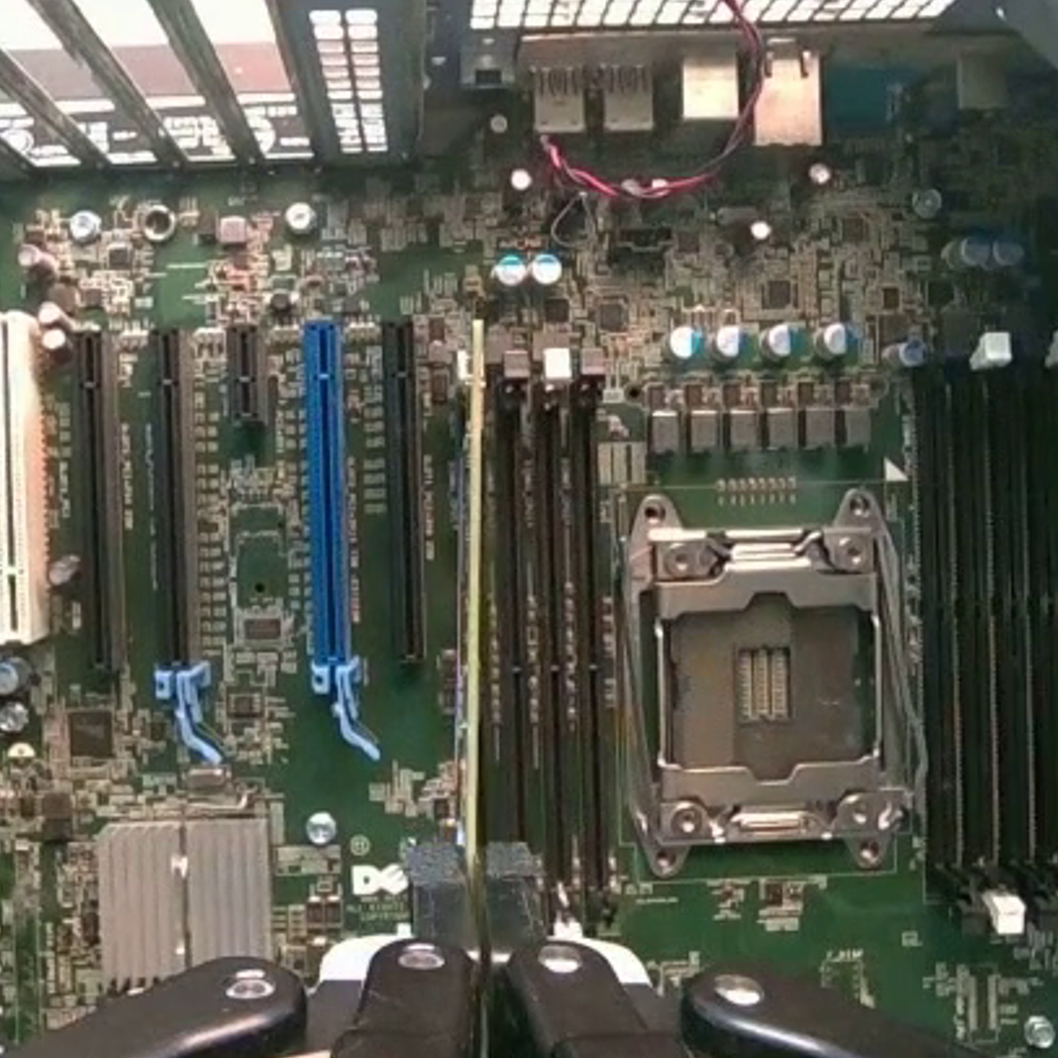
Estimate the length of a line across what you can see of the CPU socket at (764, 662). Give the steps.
True span ≈ 8.3 cm
Endpoints: (758, 531), (773, 840)
Span in the image = √((773 − 758)² + (840 − 531)²) = 309 px
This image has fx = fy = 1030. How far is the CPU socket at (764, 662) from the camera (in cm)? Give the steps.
Depth = focal length × true span / span in the image = 1030 × 8.3 / 309 = 27.7 cm
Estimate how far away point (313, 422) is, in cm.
26.8
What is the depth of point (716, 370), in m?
0.277
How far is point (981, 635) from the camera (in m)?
0.275
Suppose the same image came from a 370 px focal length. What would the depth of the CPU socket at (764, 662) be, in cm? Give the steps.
Depth = focal length × true span / span in the image = 370 × 8.3 / 309 = 9.9 cm
